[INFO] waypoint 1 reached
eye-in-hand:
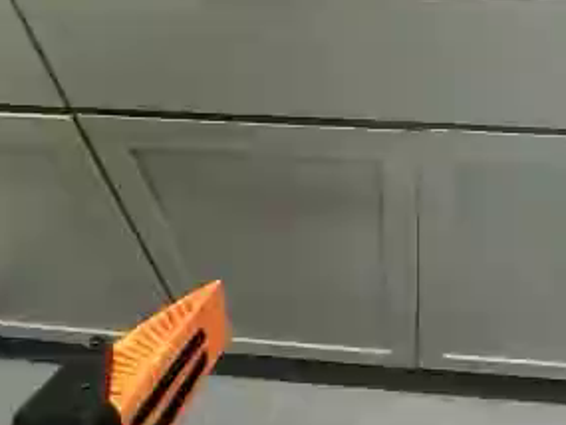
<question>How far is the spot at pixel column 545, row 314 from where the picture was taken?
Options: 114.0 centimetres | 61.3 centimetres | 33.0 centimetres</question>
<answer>61.3 centimetres</answer>
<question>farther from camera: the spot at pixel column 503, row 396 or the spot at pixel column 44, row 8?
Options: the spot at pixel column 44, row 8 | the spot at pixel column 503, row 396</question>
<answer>the spot at pixel column 503, row 396</answer>
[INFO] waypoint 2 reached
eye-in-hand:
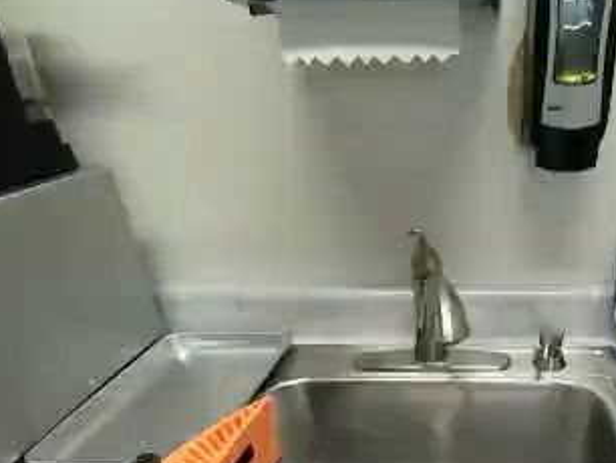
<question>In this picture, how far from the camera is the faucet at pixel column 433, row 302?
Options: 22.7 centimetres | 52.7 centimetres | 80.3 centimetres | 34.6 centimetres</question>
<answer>52.7 centimetres</answer>
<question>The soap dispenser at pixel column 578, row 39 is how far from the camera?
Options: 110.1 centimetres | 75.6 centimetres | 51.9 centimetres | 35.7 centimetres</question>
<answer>51.9 centimetres</answer>
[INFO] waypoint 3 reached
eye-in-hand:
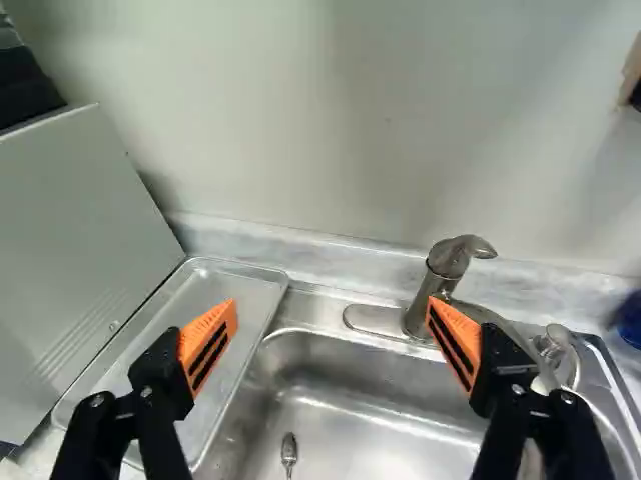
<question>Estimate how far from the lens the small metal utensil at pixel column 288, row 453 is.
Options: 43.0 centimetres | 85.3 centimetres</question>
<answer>43.0 centimetres</answer>
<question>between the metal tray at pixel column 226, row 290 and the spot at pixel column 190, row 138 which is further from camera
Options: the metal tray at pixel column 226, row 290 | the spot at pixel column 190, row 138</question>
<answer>the metal tray at pixel column 226, row 290</answer>
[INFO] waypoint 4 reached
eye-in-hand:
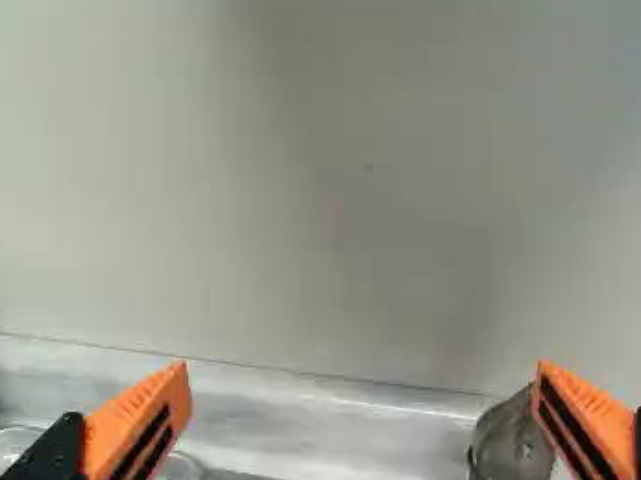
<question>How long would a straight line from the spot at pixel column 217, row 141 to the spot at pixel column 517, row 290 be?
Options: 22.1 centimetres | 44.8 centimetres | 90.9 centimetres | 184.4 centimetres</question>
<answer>22.1 centimetres</answer>
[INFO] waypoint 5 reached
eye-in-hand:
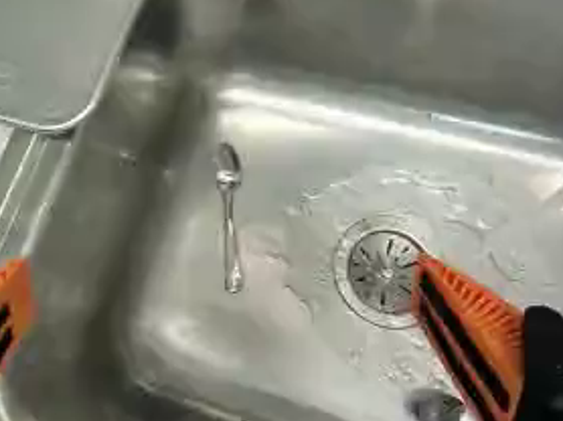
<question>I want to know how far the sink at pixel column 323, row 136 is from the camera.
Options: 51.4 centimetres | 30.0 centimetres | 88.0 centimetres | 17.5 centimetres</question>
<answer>51.4 centimetres</answer>
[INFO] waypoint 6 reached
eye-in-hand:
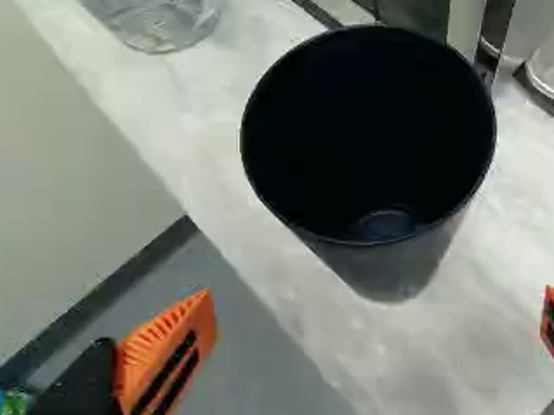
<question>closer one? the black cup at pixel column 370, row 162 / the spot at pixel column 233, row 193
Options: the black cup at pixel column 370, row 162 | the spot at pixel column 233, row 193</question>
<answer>the black cup at pixel column 370, row 162</answer>
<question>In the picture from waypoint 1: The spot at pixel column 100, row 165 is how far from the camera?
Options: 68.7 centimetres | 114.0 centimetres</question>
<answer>68.7 centimetres</answer>
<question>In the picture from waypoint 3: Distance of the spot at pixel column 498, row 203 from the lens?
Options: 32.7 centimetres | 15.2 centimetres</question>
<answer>32.7 centimetres</answer>
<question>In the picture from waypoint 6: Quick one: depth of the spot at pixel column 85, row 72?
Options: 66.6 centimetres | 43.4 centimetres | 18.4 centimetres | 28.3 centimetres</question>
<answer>43.4 centimetres</answer>
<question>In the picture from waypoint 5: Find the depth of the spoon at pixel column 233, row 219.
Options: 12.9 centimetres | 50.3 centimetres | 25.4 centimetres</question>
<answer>50.3 centimetres</answer>
